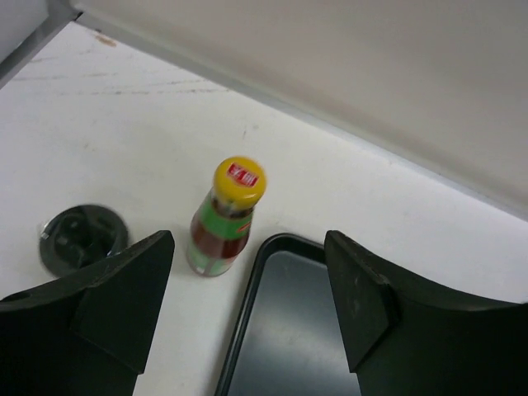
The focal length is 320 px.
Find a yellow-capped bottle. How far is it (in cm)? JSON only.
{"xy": [220, 224], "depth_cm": 23.1}
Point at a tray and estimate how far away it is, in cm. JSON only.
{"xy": [286, 351], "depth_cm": 34.5}
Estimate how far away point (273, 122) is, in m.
0.466
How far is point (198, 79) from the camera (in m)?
0.465
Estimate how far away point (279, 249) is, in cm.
38.5
